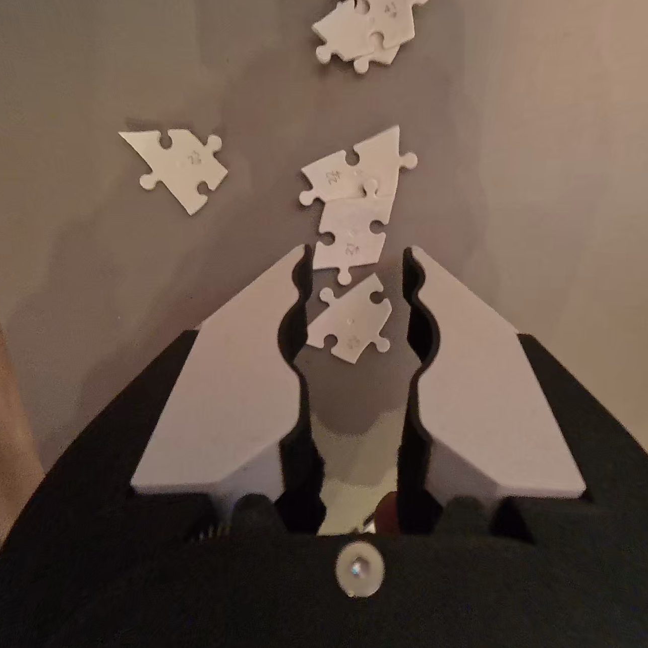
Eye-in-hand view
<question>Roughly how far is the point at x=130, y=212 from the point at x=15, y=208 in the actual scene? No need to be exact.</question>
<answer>Approx. 5 cm</answer>
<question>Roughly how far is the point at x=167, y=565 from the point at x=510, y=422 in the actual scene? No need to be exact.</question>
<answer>Approx. 6 cm</answer>
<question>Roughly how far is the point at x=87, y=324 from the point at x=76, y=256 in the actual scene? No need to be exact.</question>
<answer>Approx. 3 cm</answer>
